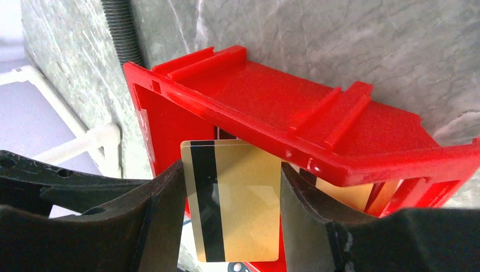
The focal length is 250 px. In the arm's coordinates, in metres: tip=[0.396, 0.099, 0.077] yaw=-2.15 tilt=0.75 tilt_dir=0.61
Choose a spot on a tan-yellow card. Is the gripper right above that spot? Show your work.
Tan-yellow card: at (232, 171)
Where the gripper would land: (234, 165)
Error right in the picture ≈ 0.006 m
Error up in the picture ≈ 0.007 m (measured in the arm's xy plane; from this camera angle, the point appears below the landing spot)
Picture right, in the arm's axes = (cos(yaw), sin(yaw)) = (cos(-2.15), sin(-2.15)) = (-0.547, -0.837)
Picture up, in the arm's axes = (-sin(yaw), cos(yaw)) = (0.837, -0.547)
Move = error right × picture right + error up × picture up = 0.006 × (-0.547, -0.837) + 0.007 × (0.837, -0.547) = (0.003, -0.009) m
Goal = tip + move = (0.396, 0.099) + (0.003, -0.009) = (0.399, 0.090) m
Distance to move = √(0.003² + (-0.009)²) = 0.009 m
Lined up (within 0.02 m)? 0.009 < 0.02, so yes
